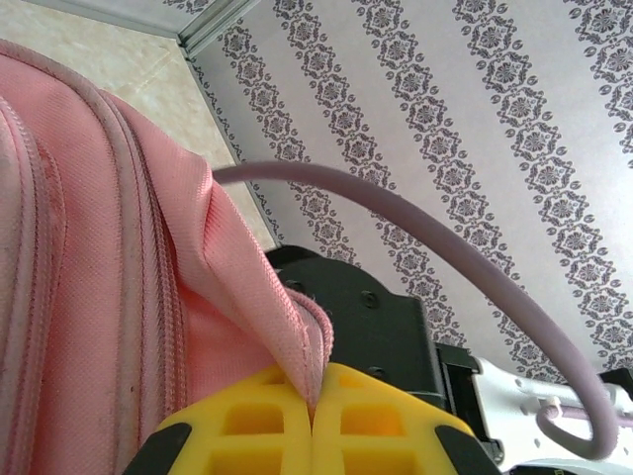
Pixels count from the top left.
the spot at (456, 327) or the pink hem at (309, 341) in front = pink hem at (309, 341)
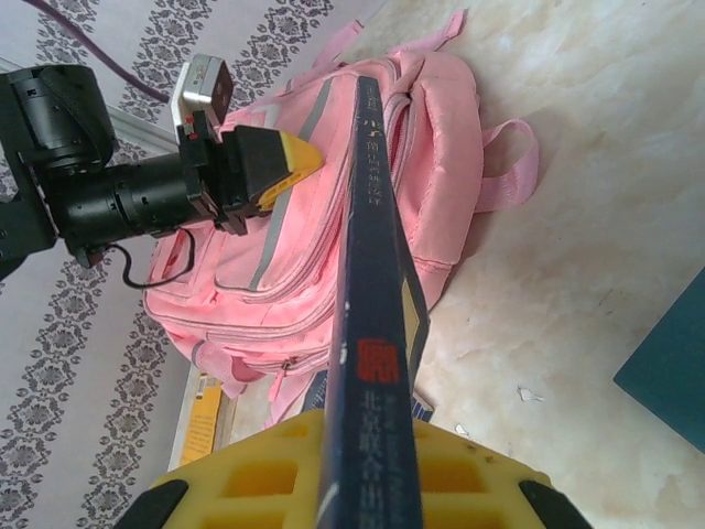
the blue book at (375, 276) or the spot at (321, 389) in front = blue book at (375, 276)
